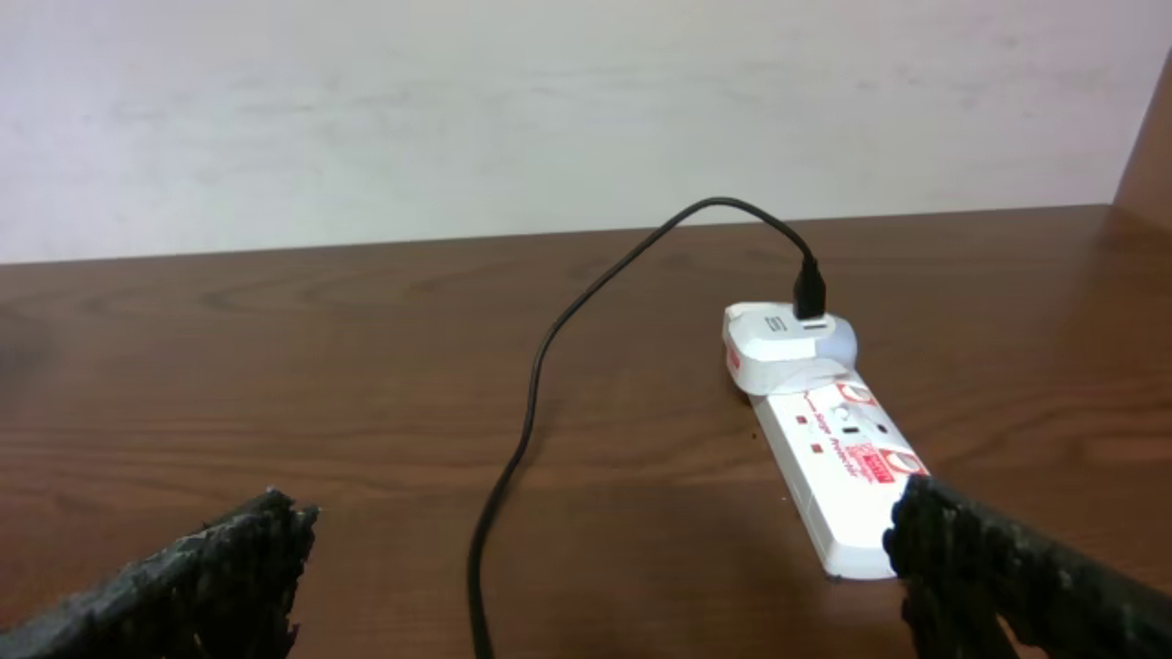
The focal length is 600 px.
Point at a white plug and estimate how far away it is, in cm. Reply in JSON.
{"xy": [845, 456], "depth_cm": 28.7}
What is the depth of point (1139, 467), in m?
0.306
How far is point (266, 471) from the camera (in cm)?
34.2
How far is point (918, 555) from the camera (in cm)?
8.3
